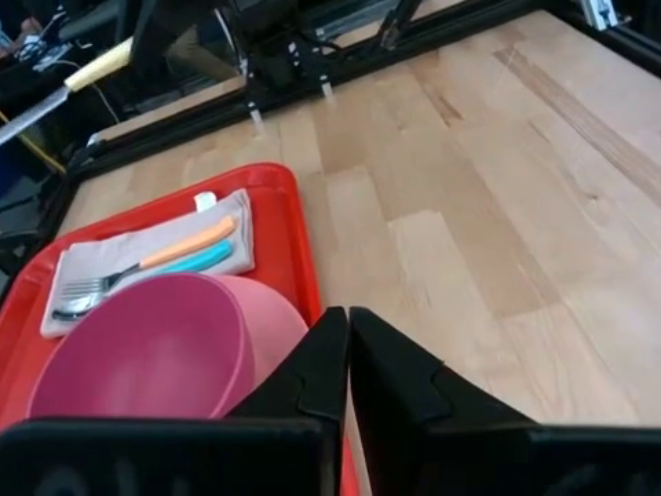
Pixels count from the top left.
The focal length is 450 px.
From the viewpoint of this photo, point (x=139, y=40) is 31.2 centimetres away.
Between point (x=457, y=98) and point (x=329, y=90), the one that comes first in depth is point (x=457, y=98).
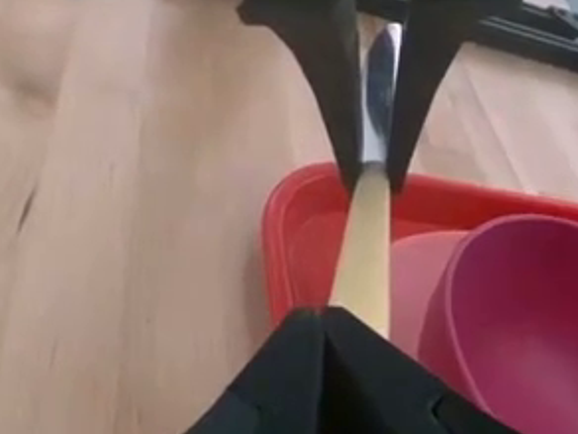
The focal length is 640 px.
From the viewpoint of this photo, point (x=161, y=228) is 32.3 centimetres away.
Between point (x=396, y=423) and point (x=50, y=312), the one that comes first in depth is point (x=396, y=423).
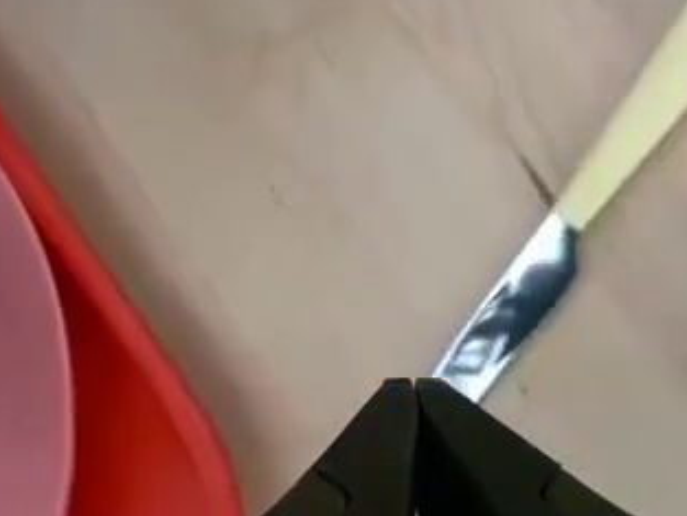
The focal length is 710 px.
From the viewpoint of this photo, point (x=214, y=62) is 23.8 centimetres away.
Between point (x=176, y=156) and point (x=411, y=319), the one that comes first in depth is point (x=411, y=319).
